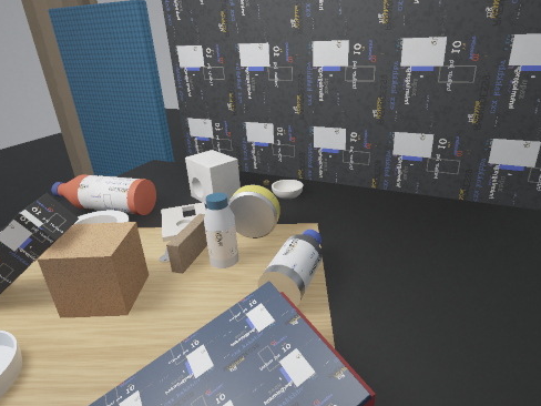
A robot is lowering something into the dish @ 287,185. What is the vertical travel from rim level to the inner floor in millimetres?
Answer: 19
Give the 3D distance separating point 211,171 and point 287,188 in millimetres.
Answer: 176
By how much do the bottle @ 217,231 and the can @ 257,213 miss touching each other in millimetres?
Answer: 39
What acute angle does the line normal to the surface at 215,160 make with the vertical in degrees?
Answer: 2
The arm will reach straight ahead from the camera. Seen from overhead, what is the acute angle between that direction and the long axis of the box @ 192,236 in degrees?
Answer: 20
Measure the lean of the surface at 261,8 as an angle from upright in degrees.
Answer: 0
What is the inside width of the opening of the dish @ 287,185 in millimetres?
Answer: 57
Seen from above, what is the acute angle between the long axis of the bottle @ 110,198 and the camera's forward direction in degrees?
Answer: 71
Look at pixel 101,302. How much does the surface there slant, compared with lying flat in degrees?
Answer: 90
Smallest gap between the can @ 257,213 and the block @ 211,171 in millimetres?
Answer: 91
